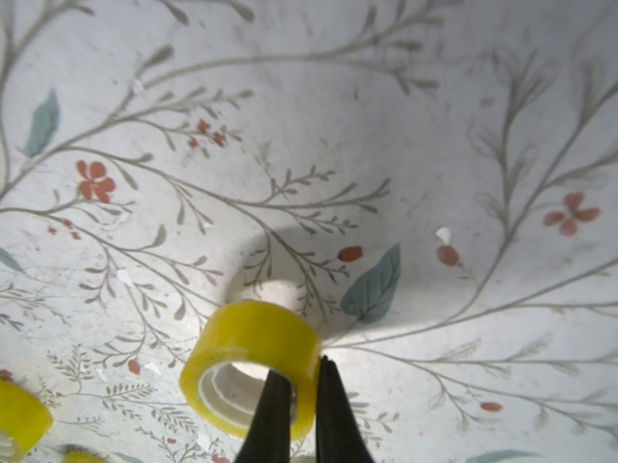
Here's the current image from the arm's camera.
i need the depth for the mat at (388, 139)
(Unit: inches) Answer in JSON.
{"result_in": 2.9}
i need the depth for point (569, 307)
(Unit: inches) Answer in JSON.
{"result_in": 3.4}
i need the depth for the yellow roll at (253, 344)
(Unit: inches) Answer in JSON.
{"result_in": 3.2}
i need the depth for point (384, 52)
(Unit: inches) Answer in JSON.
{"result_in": 2.6}
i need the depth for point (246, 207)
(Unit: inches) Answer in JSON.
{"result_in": 3.5}
